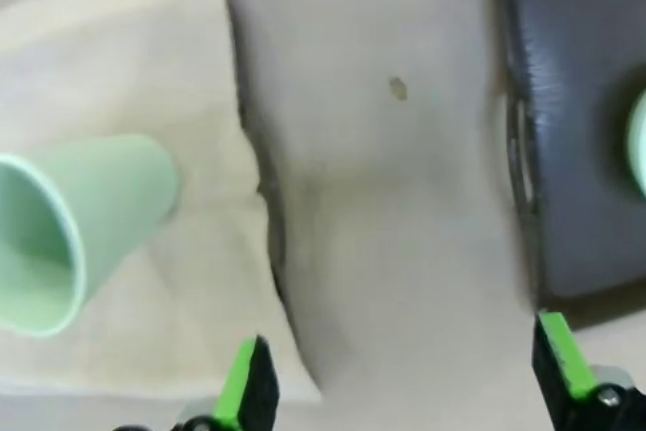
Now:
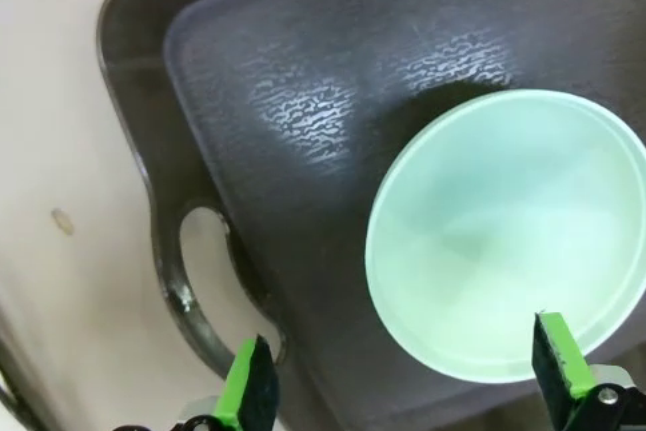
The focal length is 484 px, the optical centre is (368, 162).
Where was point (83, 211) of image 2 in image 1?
[418, 87]
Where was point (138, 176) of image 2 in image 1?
[461, 74]
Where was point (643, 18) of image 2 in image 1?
out of view
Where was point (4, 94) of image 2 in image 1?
out of view
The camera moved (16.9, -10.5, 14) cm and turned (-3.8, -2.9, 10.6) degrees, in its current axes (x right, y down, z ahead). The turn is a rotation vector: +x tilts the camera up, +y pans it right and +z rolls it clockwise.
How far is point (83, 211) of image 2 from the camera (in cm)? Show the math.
Same point in image 1: (418, 87)
Lens distortion: too large to triangulate
Estimated depth ~ 19.4 cm
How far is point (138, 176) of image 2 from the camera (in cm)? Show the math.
Same point in image 1: (461, 74)
Lens distortion: too large to triangulate
Estimated depth ~ 19.4 cm
